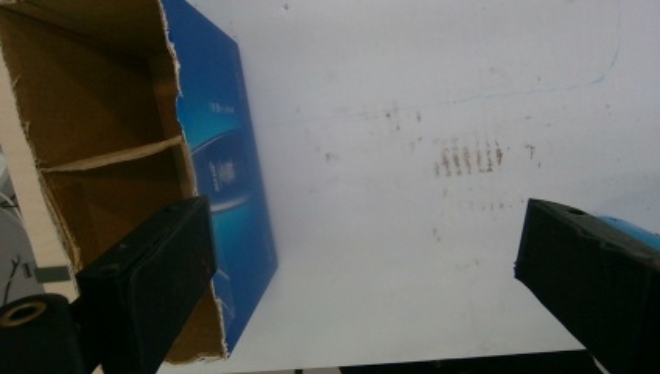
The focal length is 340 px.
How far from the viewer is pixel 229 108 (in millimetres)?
289

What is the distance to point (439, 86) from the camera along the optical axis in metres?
0.34

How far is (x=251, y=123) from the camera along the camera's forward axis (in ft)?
1.17

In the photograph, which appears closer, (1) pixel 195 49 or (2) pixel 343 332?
(1) pixel 195 49

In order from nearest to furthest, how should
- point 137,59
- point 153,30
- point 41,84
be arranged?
point 41,84 → point 153,30 → point 137,59

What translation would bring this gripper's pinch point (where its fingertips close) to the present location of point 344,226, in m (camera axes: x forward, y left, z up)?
(0.264, -0.006, -0.036)

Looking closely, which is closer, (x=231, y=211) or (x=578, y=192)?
(x=231, y=211)

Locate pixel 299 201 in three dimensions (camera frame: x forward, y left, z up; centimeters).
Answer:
(37.5, 3.4, -1.6)

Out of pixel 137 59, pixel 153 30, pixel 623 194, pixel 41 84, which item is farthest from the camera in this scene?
pixel 623 194

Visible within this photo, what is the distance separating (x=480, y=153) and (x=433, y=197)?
6.6cm

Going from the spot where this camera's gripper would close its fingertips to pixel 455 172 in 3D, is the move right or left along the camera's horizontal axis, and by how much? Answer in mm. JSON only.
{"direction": "right", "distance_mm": 123}

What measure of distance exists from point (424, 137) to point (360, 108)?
0.242ft

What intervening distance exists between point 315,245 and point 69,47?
0.912 ft

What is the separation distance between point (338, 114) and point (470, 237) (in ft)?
0.65

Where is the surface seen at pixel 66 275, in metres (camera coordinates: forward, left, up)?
(0.430, 0.340, -0.112)

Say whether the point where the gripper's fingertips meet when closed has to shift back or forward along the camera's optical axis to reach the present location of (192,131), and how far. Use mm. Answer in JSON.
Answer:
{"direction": "forward", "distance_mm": 97}

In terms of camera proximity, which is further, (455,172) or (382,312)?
(382,312)

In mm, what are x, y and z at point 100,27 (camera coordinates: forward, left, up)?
(250, 172, 119)

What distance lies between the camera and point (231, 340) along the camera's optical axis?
0.23 meters

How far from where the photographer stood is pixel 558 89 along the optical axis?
33.9cm

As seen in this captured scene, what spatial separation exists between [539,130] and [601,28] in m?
0.11

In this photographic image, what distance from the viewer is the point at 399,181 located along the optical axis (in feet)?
1.20

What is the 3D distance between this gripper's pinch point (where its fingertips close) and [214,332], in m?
0.19

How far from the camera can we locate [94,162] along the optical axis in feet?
0.68

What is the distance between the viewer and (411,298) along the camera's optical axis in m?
0.39

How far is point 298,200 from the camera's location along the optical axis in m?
0.37

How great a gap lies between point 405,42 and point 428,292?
27.2 centimetres
